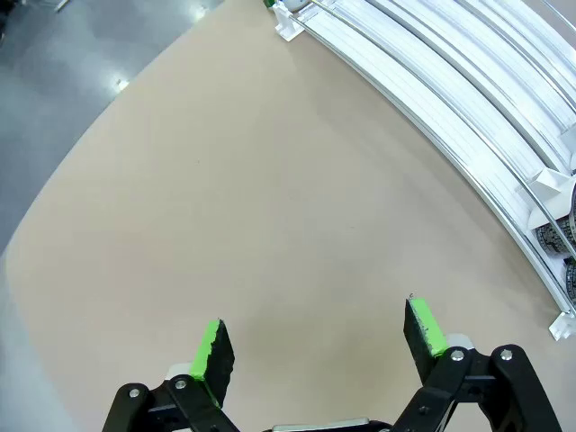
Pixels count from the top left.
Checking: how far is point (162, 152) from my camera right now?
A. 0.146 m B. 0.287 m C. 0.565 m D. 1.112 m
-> B
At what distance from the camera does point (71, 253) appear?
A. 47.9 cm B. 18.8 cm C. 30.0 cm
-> C
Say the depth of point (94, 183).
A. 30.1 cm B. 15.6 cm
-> A
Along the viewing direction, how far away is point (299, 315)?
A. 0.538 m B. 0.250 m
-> B
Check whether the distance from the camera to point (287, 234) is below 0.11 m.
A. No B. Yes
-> A
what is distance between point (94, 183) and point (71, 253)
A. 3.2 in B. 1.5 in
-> A
